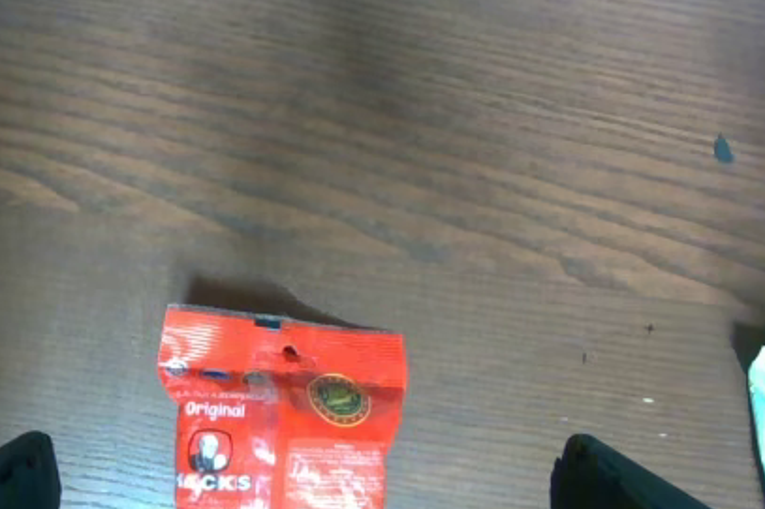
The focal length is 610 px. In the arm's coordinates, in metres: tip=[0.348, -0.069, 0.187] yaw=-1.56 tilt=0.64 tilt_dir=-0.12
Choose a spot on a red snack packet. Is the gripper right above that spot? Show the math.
Red snack packet: pixel (286, 389)
Spot straight below the gripper: (260, 403)
Error right in the image ≈ 0.011 m
Error up in the image ≈ 0.005 m
Image right, in the arm's axes = (cos(yaw), sin(yaw)) = (cos(-1.56), sin(-1.56)) = (0.011, -1.000)
Image up, in the arm's axes = (-sin(yaw), cos(yaw)) = (1.000, 0.011)
Move = error right × image right + error up × image up = 0.011 × (0.011, -1.000) + 0.005 × (1.000, 0.011) = (0.005, -0.011) m
Goal = tip + move = (0.348, -0.069) + (0.005, -0.011) = (0.353, -0.080) m
Length of the move = √(0.005² + (-0.011)²) = 0.012 m
Lined up (within 0.02 m)? 0.012 < 0.02, so yes
